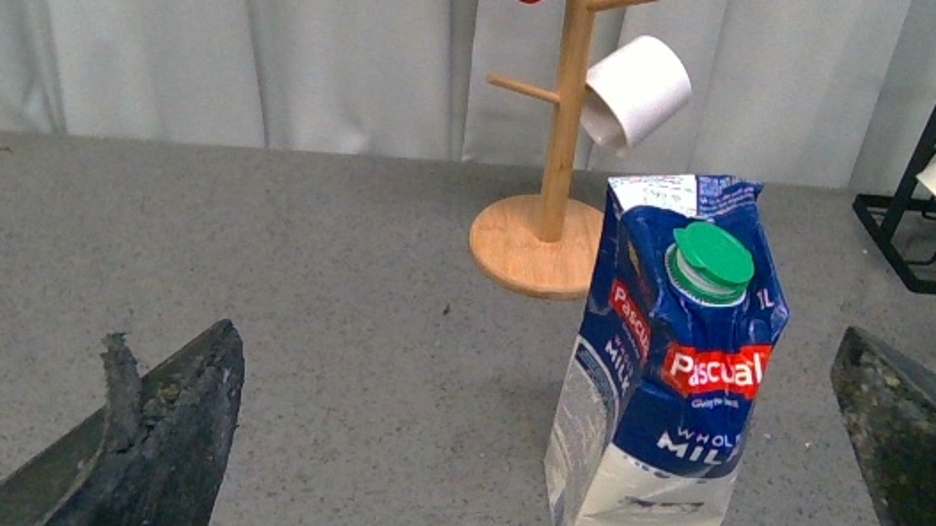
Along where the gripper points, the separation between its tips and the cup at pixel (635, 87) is 0.406 m.
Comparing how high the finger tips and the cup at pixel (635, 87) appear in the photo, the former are lower.
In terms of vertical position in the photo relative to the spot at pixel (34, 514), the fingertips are further up.
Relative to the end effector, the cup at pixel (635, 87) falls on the right.
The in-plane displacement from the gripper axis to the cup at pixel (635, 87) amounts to 0.111 m right and 0.105 m down.
